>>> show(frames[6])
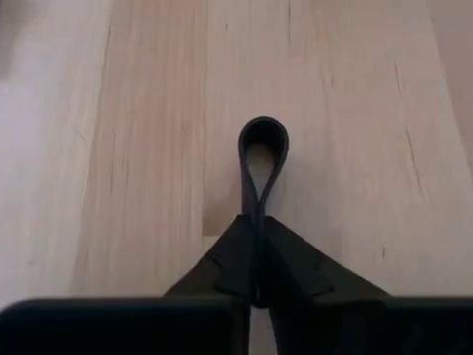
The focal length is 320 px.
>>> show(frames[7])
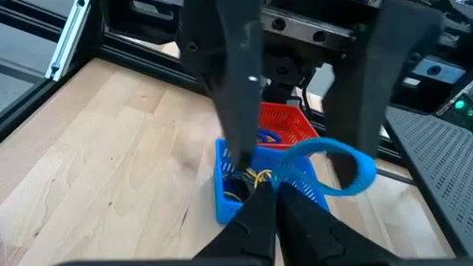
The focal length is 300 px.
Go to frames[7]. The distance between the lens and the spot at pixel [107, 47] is 58.1 cm.
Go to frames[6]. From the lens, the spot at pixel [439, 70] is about 12.3 cm away.
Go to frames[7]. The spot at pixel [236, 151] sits 9.4 cm from the camera.
